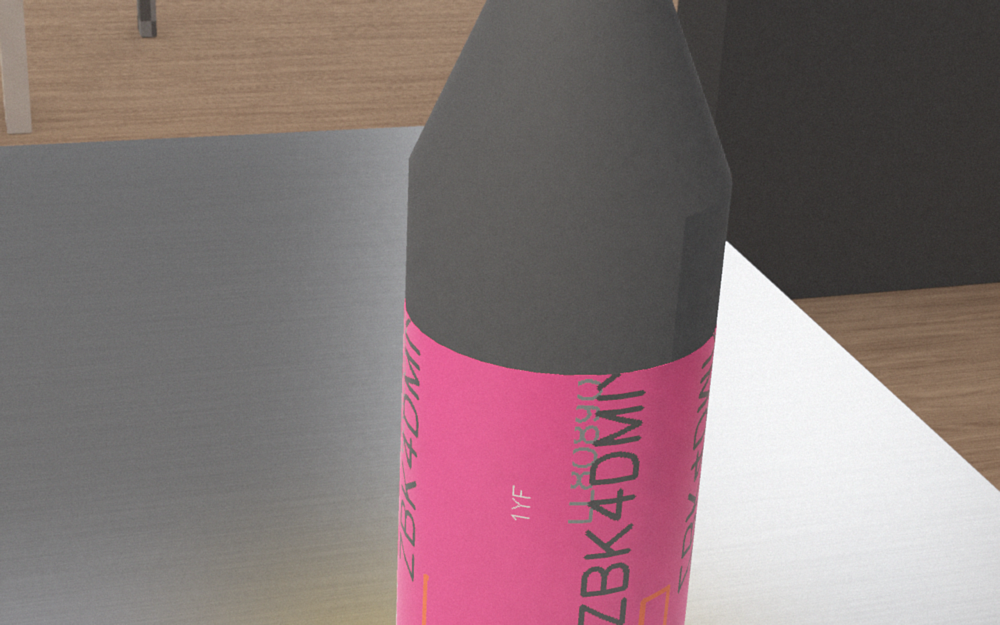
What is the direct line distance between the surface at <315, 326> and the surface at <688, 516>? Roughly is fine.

About 36 centimetres

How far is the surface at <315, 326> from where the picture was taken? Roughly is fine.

About 75 centimetres

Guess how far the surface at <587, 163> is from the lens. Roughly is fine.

About 37 centimetres

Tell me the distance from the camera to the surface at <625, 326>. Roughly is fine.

About 38 centimetres

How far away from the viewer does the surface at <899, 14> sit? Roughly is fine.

About 249 centimetres

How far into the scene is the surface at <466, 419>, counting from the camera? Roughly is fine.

About 39 centimetres

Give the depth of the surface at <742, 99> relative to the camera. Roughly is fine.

About 247 centimetres

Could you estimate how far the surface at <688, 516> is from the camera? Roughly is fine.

About 42 centimetres

